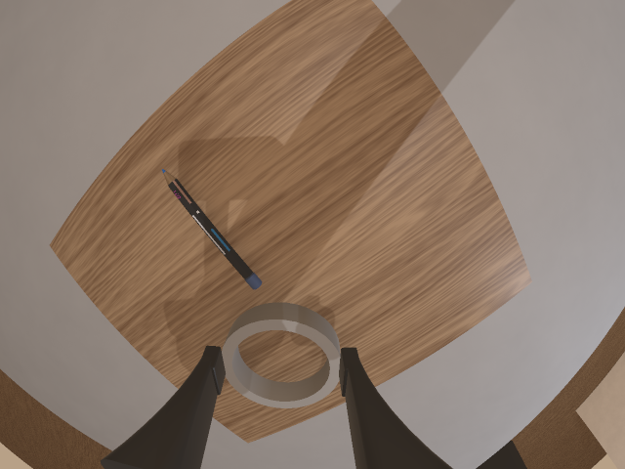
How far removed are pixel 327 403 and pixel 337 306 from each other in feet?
0.362

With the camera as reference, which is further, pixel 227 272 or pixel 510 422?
pixel 510 422

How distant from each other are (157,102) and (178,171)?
0.053 meters

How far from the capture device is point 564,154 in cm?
19.5

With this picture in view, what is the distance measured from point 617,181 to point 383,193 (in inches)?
9.89

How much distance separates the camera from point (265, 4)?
0.168 m

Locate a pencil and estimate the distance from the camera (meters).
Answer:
[212,231], 0.208 meters

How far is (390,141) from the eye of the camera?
0.197 metres

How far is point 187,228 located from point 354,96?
0.485ft

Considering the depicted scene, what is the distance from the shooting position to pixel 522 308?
23.8cm

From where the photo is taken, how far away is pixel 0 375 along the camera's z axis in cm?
136.1

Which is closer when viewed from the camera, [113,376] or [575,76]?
[575,76]

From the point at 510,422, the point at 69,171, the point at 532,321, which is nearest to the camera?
the point at 69,171

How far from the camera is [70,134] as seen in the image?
0.192 meters

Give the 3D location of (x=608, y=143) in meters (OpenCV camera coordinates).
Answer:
(0.275, -0.085, 0.189)

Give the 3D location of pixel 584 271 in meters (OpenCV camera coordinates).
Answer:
(0.270, 0.036, 0.228)

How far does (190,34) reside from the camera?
17.4 centimetres

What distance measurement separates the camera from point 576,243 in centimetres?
21.9
